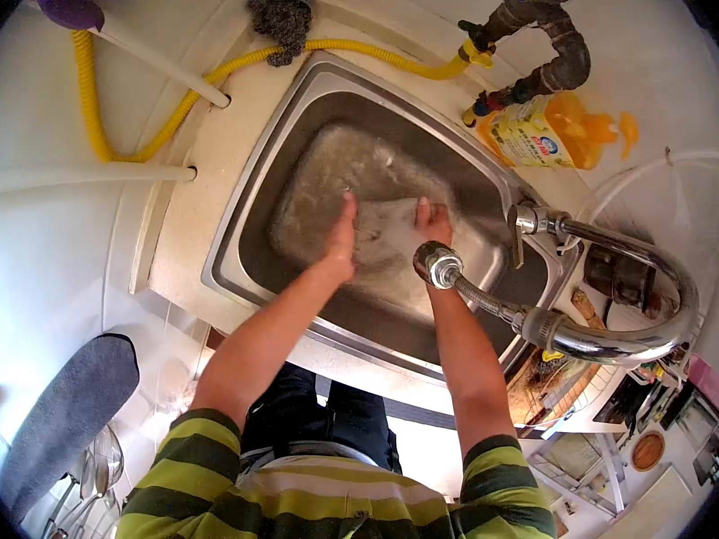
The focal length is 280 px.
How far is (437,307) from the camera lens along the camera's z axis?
0.440m

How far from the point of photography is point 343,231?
1.306 feet

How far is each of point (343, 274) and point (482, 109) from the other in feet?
0.991

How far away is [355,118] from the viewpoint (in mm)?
533

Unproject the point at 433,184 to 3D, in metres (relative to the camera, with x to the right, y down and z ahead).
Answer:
(0.174, -0.197, 0.608)

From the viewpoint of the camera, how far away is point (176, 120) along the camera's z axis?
0.278m

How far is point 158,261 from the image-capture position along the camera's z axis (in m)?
0.402

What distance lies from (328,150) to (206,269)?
14.13 inches

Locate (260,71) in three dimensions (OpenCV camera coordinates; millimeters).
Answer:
(-154, -309, 328)

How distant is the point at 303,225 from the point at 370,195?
0.165 meters

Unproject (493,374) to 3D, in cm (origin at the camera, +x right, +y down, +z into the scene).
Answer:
(19.6, 15.4, 34.7)

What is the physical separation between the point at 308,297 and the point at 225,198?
203 millimetres

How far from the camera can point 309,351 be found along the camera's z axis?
19.16 inches

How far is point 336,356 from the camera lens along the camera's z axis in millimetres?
495

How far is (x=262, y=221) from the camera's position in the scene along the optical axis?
57.1 centimetres

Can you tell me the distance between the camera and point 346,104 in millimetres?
513

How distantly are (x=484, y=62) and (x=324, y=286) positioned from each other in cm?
34.7

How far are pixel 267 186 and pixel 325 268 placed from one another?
278 mm
